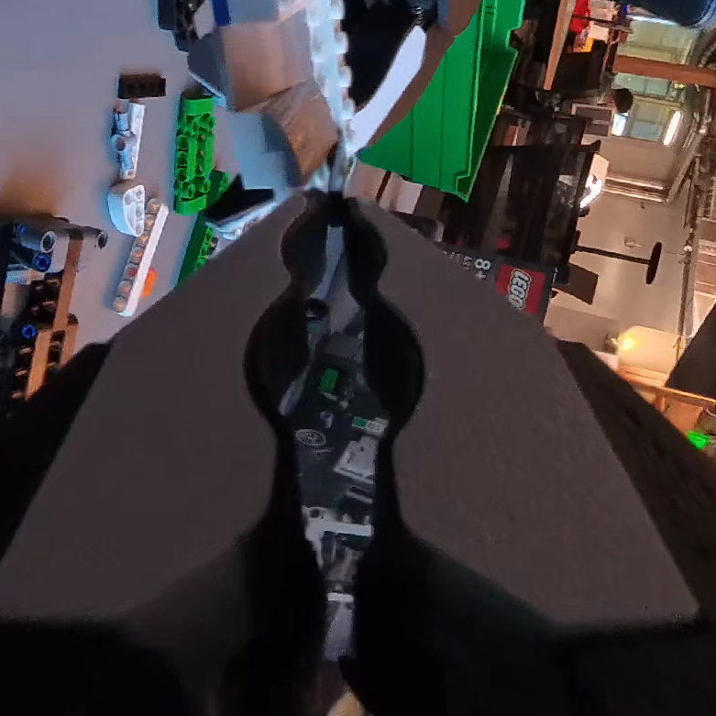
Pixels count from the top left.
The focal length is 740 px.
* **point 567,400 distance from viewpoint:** 88 mm
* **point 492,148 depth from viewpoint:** 2093 mm
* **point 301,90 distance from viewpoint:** 153 mm
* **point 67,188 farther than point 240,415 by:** 189 mm
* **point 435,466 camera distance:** 80 mm
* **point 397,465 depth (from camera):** 80 mm
